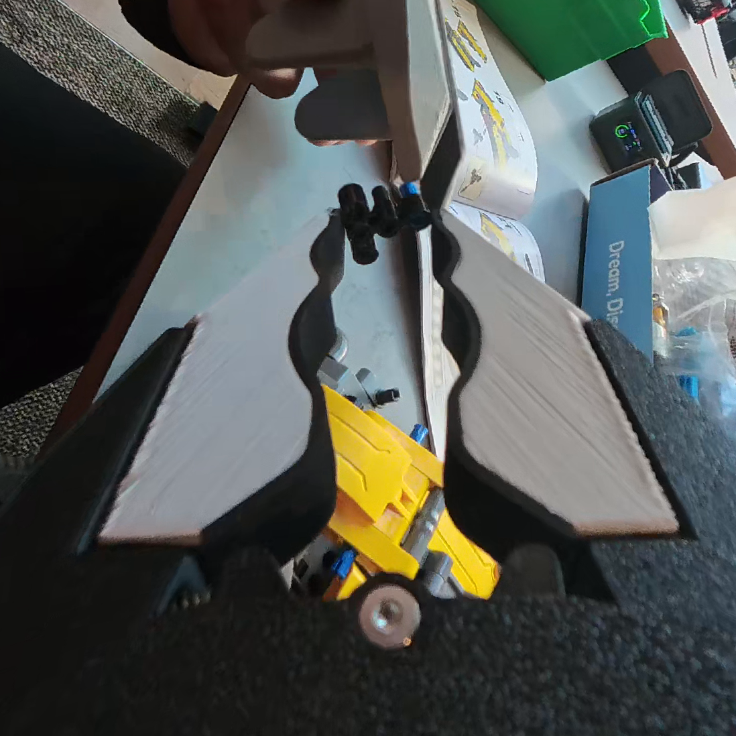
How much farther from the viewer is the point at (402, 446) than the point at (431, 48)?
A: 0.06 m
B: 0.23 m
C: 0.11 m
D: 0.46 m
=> A
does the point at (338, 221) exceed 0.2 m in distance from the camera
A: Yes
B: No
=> B
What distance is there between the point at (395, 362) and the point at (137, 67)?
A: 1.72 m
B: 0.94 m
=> B
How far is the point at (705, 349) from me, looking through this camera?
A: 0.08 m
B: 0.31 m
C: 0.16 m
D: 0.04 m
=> B
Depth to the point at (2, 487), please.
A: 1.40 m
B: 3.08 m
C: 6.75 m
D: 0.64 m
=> D
